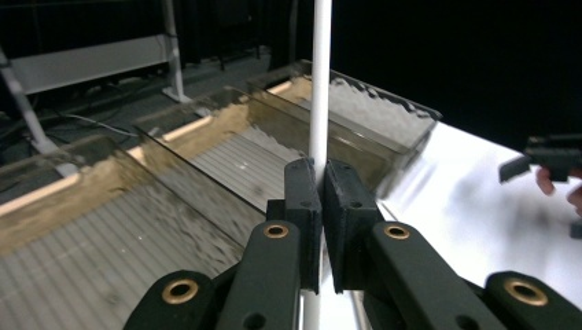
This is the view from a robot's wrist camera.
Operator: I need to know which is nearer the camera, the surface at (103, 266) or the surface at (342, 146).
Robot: the surface at (103, 266)
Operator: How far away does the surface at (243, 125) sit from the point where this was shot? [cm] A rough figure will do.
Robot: approximately 47 centimetres
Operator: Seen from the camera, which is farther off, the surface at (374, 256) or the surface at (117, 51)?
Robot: the surface at (117, 51)
